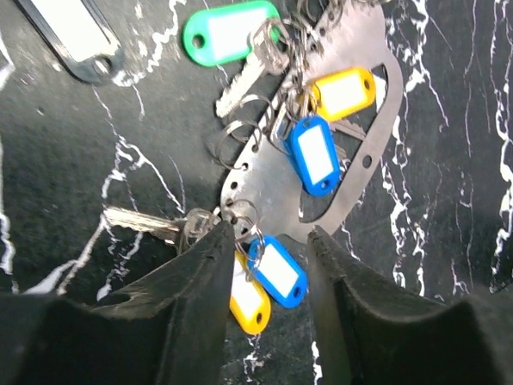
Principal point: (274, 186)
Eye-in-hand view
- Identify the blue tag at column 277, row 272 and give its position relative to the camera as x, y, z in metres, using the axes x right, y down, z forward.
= [0.001, 0.044, 0.189]
